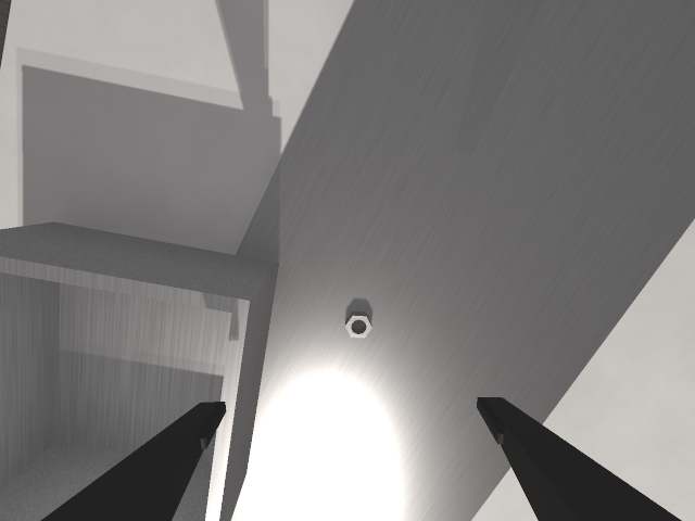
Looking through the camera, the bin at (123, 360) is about 200 millimeters away.
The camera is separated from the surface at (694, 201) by 186 millimeters.
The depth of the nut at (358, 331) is 197 millimeters.
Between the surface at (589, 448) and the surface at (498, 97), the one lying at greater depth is the surface at (589, 448).
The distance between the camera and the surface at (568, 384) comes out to 209 millimeters.
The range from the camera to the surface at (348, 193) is 184 millimeters.
